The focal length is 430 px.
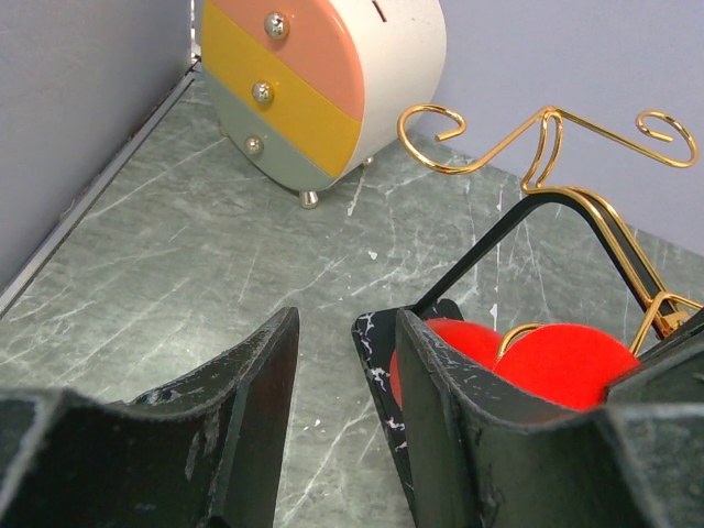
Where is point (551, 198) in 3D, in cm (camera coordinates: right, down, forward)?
(14.0, -4.8, 29.9)

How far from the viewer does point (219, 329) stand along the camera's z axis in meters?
0.45

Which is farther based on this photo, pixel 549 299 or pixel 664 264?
pixel 664 264

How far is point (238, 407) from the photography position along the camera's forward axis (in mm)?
80

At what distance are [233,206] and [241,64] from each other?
162mm

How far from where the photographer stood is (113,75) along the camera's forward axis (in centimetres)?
48.6

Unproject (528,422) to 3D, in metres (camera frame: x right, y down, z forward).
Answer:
(0.027, 0.024, 0.064)

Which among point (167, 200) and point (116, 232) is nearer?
point (116, 232)

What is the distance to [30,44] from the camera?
1.176 feet

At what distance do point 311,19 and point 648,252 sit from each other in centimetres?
68.6

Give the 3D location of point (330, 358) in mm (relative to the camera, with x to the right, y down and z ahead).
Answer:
(-22, 99, 468)

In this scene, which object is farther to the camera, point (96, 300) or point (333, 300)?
point (333, 300)

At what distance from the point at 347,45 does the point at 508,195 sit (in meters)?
0.43

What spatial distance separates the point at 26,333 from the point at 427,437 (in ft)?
1.42

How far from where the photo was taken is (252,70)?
45.5 cm

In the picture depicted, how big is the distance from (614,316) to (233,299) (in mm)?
544

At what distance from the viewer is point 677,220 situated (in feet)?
2.41

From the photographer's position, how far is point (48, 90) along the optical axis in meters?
0.40

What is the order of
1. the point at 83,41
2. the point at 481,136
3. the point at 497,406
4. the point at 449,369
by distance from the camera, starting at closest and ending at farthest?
the point at 497,406
the point at 449,369
the point at 83,41
the point at 481,136

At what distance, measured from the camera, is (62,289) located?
1.382ft

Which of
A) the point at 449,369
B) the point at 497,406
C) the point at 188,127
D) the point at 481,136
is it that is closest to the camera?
the point at 497,406

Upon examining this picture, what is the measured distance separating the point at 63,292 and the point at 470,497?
0.47 metres

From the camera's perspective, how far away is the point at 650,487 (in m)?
0.03
